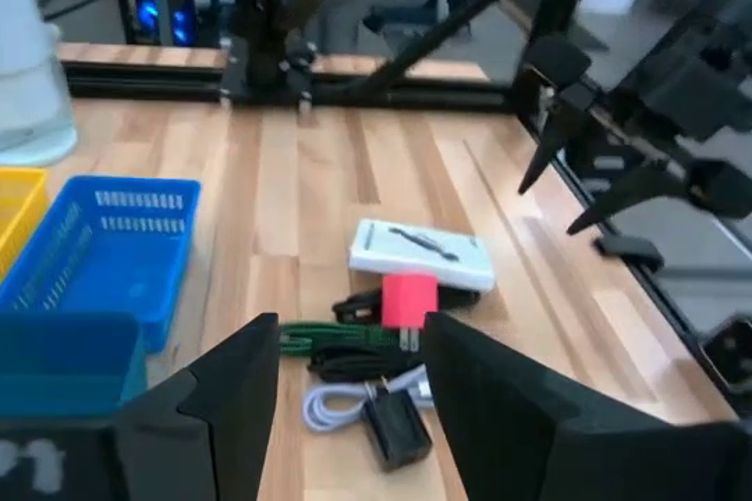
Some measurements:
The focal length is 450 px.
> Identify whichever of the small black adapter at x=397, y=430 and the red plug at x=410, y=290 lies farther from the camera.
red plug
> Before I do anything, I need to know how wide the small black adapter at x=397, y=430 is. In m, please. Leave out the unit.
0.034
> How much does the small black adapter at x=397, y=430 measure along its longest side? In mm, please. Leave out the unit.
48
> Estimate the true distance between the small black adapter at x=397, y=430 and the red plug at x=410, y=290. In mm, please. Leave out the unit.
97
